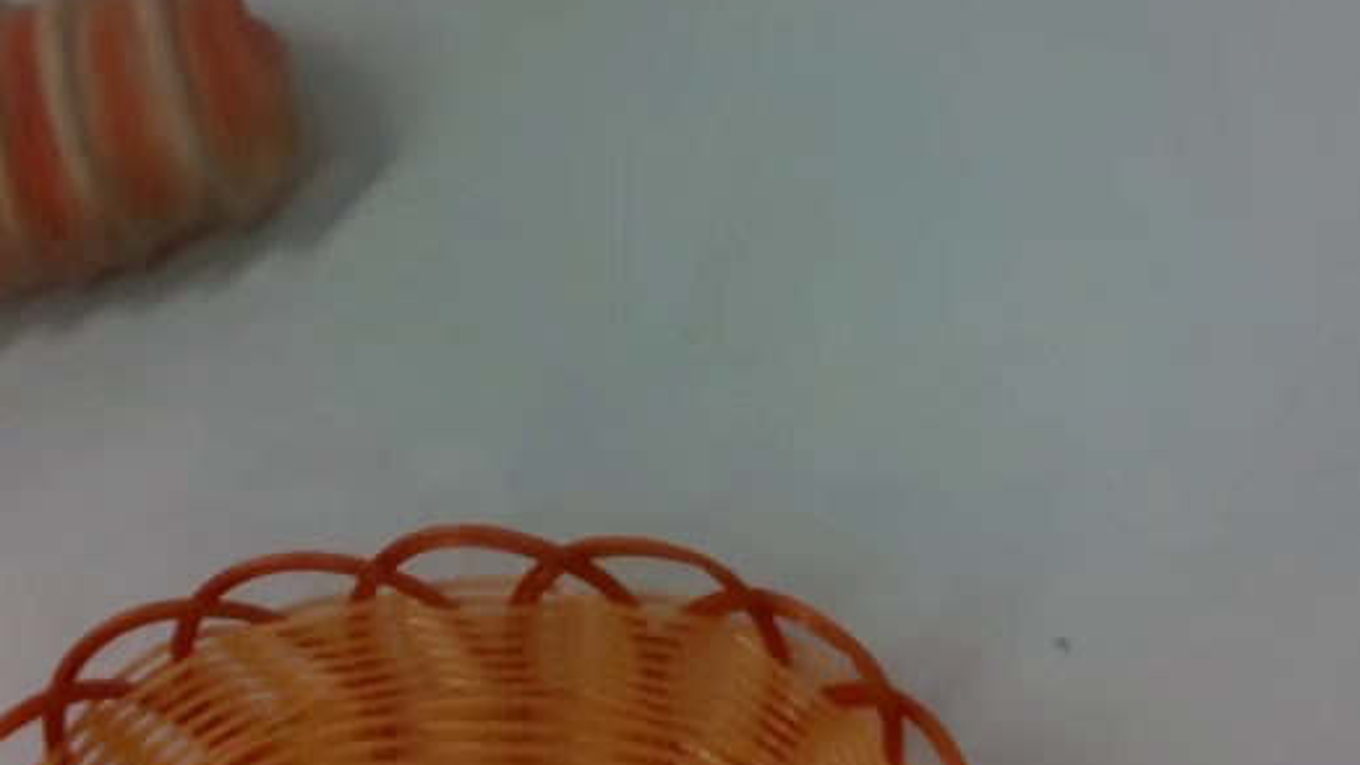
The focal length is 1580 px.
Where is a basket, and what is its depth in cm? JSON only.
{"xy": [465, 737], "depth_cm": 26.0}
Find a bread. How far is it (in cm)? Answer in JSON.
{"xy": [37, 152], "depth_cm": 31.8}
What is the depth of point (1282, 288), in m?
0.310
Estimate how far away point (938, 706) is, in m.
0.285
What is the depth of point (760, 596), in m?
0.286
